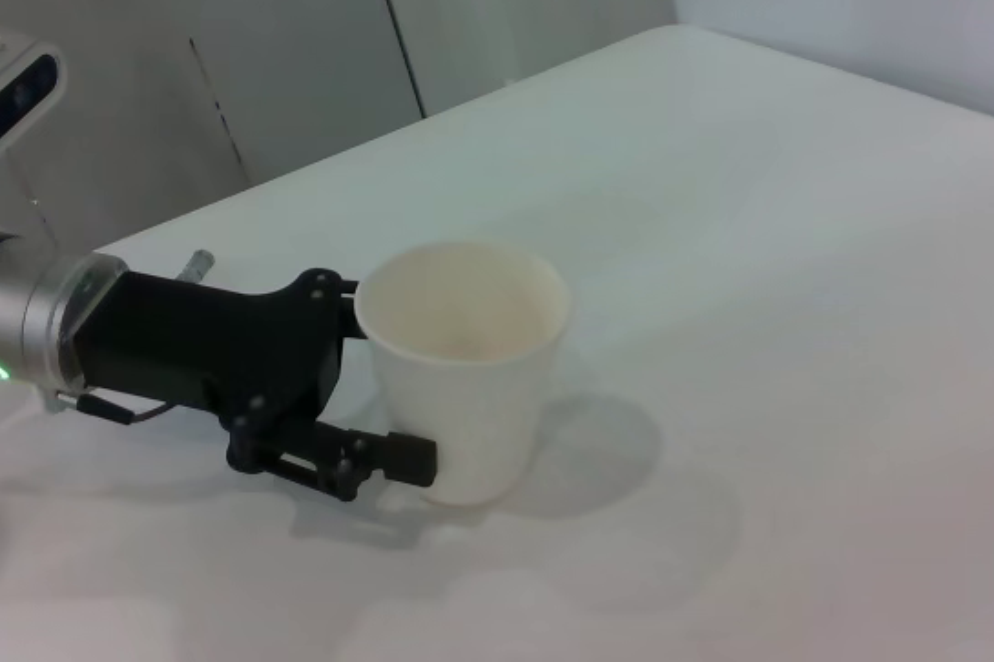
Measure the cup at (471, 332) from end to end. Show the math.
Physical size ~ 9.6 cm
Endpoints: (444, 243), (517, 478)
Apparent size = sqrt((517 - 444)**2 + (478 - 243)**2) = 246 px
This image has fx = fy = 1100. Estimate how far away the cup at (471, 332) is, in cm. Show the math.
Distance = focal length * physical size / apparent size = 1100 * 9.6 / 246 = 42.9 cm
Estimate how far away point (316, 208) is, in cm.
70.4
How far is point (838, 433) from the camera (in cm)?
41.7
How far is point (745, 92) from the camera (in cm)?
71.4
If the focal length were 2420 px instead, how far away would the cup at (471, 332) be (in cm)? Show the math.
Distance = focal length * physical size / apparent size = 2420 * 9.6 / 246 = 94.4 cm
